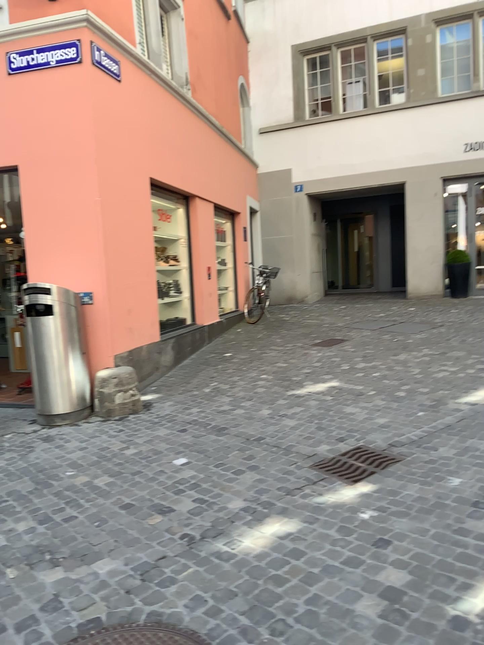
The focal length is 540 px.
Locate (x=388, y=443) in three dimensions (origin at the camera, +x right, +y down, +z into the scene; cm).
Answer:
(100, 85, 372)

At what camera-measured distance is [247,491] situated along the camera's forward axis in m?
3.14

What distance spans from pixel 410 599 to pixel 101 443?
278 centimetres

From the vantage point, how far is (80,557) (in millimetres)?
2549

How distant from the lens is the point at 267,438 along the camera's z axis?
404cm

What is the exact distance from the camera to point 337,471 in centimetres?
334

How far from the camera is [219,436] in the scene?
418 cm

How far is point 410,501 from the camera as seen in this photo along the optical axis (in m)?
2.85

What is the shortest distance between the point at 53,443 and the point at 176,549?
6.98ft

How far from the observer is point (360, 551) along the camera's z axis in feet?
7.87

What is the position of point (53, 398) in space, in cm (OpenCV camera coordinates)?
(-172, 70, 488)

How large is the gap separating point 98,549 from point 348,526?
4.00 feet

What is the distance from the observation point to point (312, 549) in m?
2.45

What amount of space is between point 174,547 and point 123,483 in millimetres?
923

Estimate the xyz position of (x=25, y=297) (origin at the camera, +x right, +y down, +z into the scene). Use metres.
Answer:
(-1.94, -0.21, 4.79)

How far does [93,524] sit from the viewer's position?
2.87m
